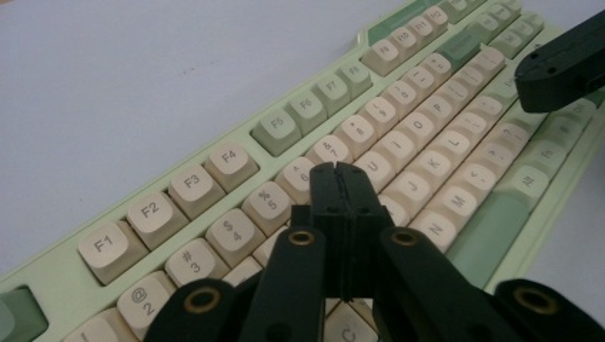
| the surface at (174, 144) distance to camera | 17.9 cm |
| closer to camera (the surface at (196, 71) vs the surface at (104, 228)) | the surface at (104, 228) |
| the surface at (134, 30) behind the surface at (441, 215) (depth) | 10.8 cm |
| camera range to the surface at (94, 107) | 19.2 cm |
